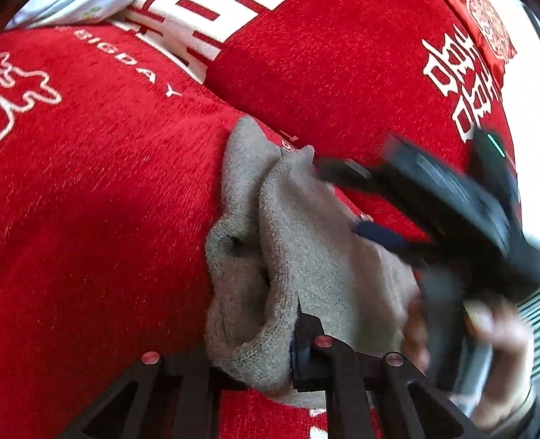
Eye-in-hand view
need distance the surface at (x=364, y=198) to the red cover seen at (x=97, y=192)
A) 0.202 m
B) 0.428 m
C) 0.624 m
D) 0.294 m

B

Depth order question: does the red cover seen at (x=97, y=192) come after the surface at (x=151, y=322) going away from the camera?
A) Yes
B) No

A

Looking at this photo, is the surface at (x=197, y=192) or the surface at (x=364, y=198) farther from where the picture was taken?
A) the surface at (x=364, y=198)
B) the surface at (x=197, y=192)

A

For this image, determine the depth of the surface at (x=163, y=182).
A) 0.067 m
B) 0.141 m

B

Ranking the surface at (x=448, y=228) and the surface at (x=188, y=103) by distance from the camera, which comes out farther?
A) the surface at (x=188, y=103)
B) the surface at (x=448, y=228)

A

0.05 m: is the surface at (x=281, y=307) farther than that from the camera?
A) No
B) Yes

B

Q: distance between the surface at (x=188, y=103) and the surface at (x=163, y=182)?
A) 0.087 m
B) 0.174 m

B

